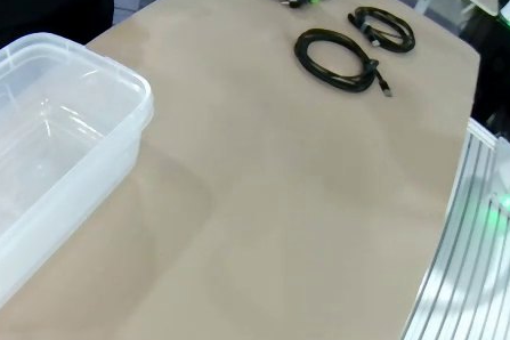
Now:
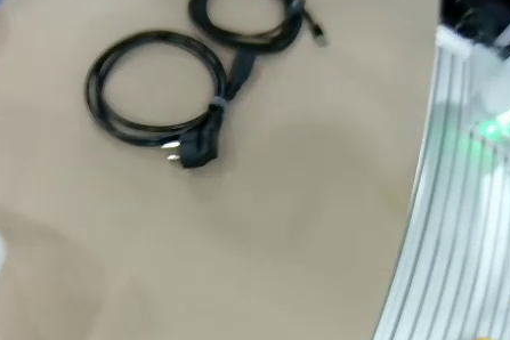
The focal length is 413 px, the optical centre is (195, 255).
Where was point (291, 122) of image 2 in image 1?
[363, 137]
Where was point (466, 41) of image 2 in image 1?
[492, 134]
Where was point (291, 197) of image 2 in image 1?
[360, 184]
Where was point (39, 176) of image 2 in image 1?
[170, 122]
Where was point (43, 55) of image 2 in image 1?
[183, 48]
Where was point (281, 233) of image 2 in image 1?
[352, 204]
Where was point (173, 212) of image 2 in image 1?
[274, 171]
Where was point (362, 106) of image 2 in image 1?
[413, 140]
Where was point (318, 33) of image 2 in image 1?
[385, 88]
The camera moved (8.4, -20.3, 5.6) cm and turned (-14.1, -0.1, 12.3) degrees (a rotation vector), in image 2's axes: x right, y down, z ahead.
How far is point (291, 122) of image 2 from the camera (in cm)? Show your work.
Match in image 1: (363, 137)
Lens distortion: too large to triangulate
Depth: about 43.3 cm
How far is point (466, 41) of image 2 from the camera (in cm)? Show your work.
Match in image 1: (492, 134)
Lens distortion: too large to triangulate
Depth: about 66.0 cm
